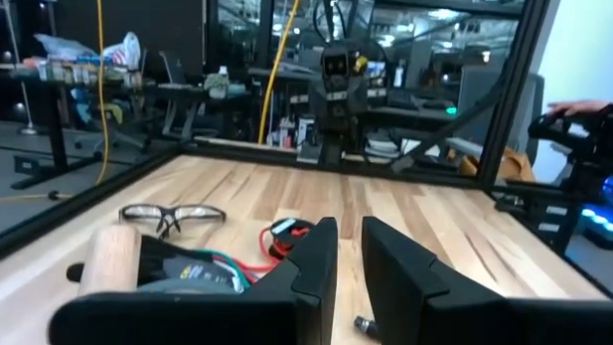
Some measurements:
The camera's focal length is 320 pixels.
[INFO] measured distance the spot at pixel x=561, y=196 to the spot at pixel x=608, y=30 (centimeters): 306.1
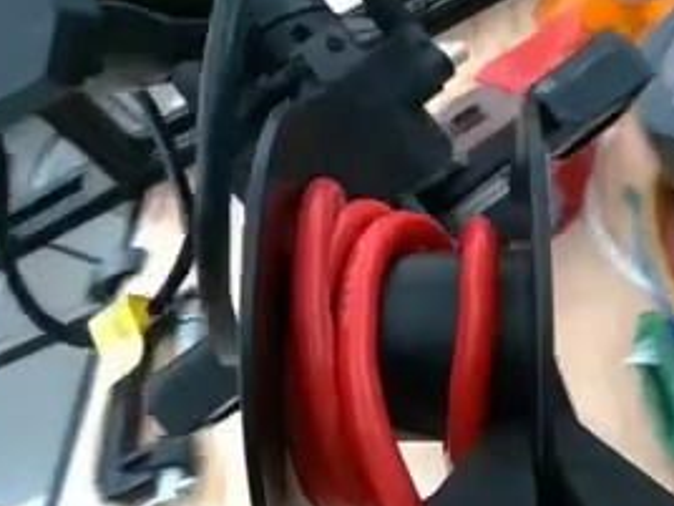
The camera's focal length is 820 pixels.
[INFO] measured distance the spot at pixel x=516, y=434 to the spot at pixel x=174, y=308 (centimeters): 49.0
